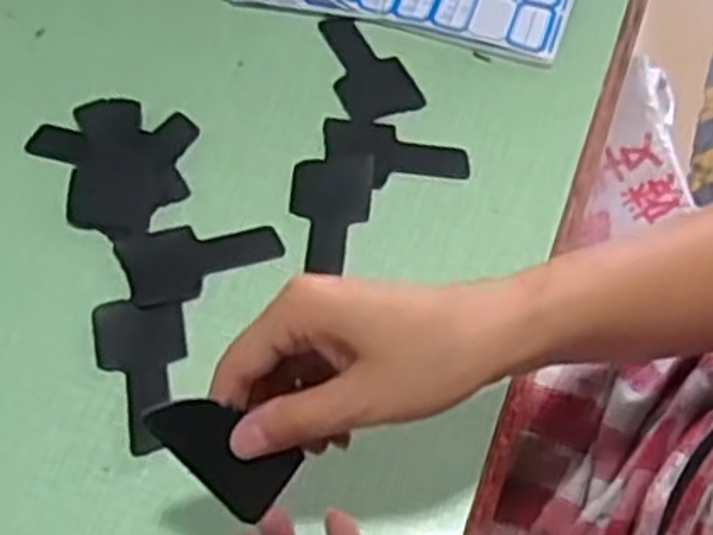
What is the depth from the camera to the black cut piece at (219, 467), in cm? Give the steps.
Opposite edges: (164, 403), (273, 507)
True size across the view: about 6.1 cm
Size in pixels = sqrt((273 - 164)^2 + (507 - 403)^2) = 151 px
Focal length: about 940 px
Distance = focal length * true size / size in pixels = 940 * 6.1 / 151 = 38.0 cm
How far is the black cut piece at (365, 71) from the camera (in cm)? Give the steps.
Opposite edges: (345, 19), (372, 123)
True size across the view: about 6.5 cm
Size in pixels = sqrt((372 - 345)^2 + (123 - 19)^2) = 107 px
Distance = focal length * true size / size in pixels = 940 * 6.5 / 107 = 57.1 cm
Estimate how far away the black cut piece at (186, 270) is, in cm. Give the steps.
Opposite edges: (122, 272), (285, 248)
True size across the view: about 8.8 cm
Size in pixels = sqrt((285 - 122)^2 + (272 - 248)^2) = 165 px
Distance = focal length * true size / size in pixels = 940 * 8.8 / 165 = 50.1 cm
